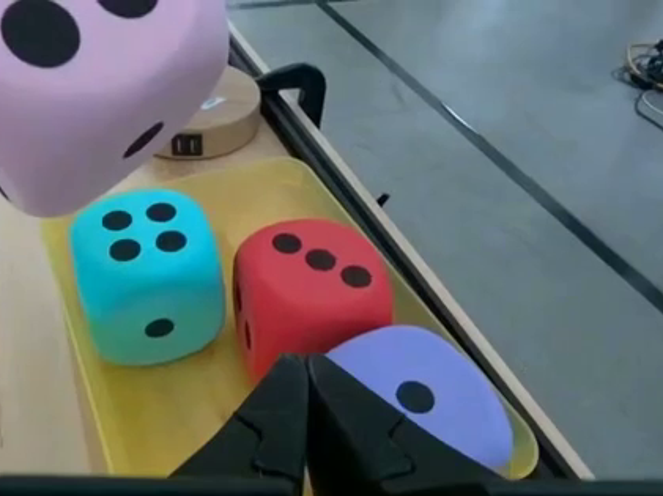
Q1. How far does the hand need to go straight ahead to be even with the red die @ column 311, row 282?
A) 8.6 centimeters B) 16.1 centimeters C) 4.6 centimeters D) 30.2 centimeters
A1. B)

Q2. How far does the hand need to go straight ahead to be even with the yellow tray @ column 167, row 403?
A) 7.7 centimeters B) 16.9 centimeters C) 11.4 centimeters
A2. B)

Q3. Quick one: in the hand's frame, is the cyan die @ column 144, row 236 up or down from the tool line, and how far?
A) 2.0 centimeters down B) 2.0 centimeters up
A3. A)

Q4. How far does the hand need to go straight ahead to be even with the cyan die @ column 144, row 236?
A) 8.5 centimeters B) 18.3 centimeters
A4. B)

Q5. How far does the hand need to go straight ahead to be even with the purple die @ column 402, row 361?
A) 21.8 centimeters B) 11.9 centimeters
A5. B)

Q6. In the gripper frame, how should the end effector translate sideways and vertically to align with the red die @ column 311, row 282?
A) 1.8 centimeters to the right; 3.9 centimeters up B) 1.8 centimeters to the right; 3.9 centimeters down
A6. B)

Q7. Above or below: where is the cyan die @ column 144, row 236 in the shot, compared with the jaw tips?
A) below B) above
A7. B)

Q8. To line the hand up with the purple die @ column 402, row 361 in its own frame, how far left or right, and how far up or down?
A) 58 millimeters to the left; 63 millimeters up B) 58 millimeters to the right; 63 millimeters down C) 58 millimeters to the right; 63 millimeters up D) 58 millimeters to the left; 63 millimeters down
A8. B)

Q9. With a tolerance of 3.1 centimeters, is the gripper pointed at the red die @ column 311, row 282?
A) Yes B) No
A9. B)

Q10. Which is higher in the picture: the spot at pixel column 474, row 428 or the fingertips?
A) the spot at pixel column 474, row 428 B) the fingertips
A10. B)

